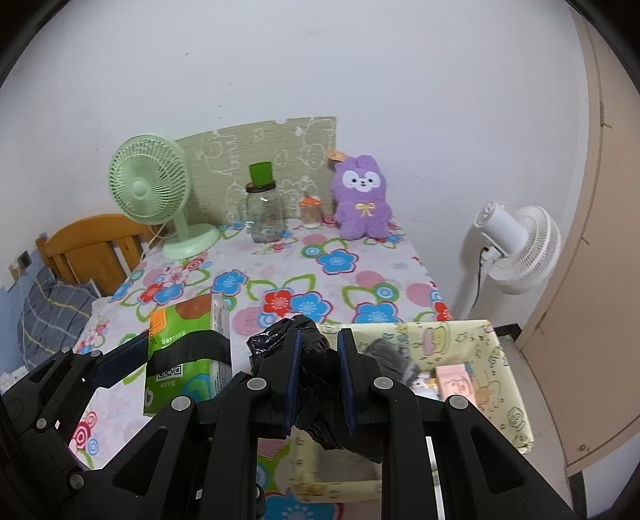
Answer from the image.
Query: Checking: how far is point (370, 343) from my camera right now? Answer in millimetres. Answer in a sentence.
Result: It's about 233 millimeters away.
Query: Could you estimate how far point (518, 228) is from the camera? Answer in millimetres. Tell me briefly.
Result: Maybe 511 millimeters.
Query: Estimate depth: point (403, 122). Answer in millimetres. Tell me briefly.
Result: 533 millimeters, roughly.
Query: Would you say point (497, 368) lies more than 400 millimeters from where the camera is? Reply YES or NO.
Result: NO.
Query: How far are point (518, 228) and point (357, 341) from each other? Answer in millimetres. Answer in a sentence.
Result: I'd say 621 millimeters.
